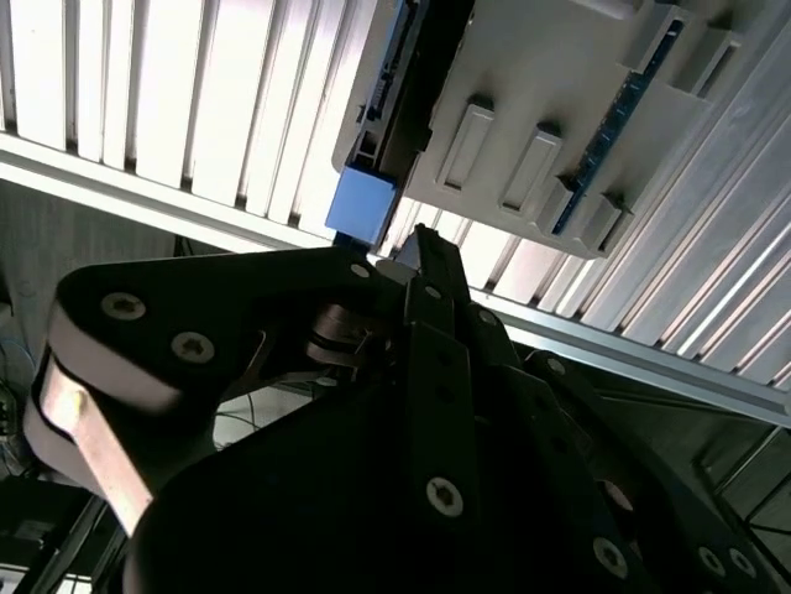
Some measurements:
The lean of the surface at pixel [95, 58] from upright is 90 degrees.
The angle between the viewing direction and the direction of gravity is 34 degrees.
